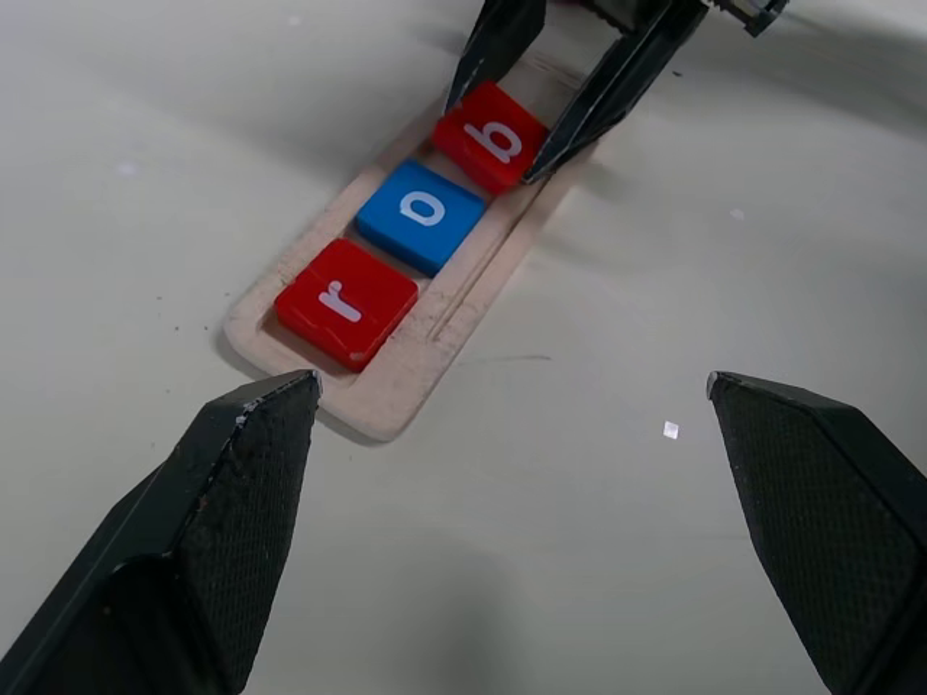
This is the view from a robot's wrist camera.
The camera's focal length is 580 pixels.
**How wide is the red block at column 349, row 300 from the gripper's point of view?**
3.1 cm.

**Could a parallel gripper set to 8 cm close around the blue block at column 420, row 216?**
Yep.

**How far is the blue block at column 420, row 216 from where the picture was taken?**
18.0 cm.

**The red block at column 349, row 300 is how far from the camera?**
16.3 cm.

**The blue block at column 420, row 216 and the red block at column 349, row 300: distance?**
3.8 cm.

